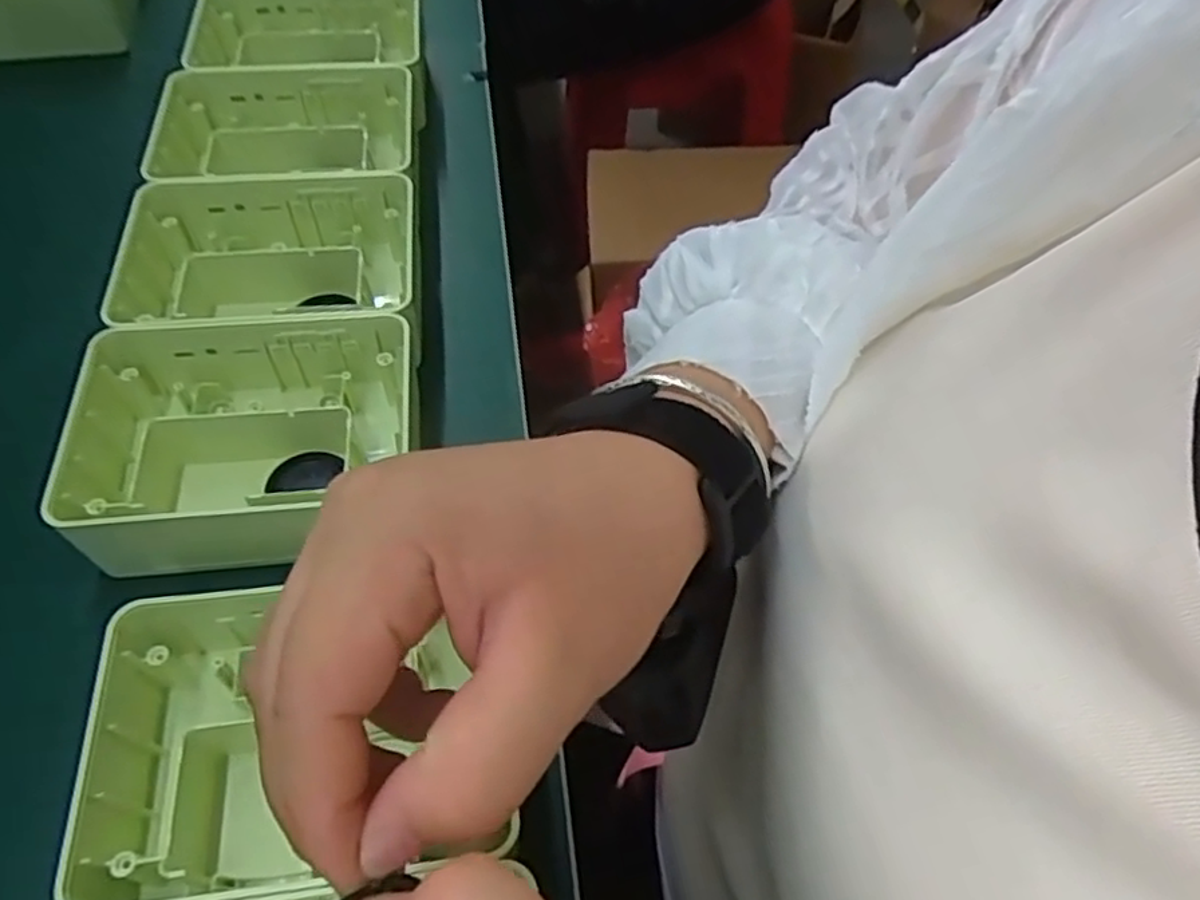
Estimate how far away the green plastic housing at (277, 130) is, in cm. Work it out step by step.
Endpoints: (153, 125), (414, 115)
Real size ≈ 15.5 cm
Size in the image = √((414 - 153)² + (125 - 115)²) = 261 px
Focal length ≈ 830 px
Depth = focal length · real size / size in the image = 830 · 15.5 / 261 = 49.3 cm
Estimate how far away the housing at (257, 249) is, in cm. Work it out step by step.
Endpoints: (116, 255), (415, 239)
Real size ≈ 15.7 cm
Size in the image = √((415 - 116)² + (255 - 239)²) = 299 px
Depth = focal length · real size / size in the image = 830 · 15.7 / 299 = 43.6 cm
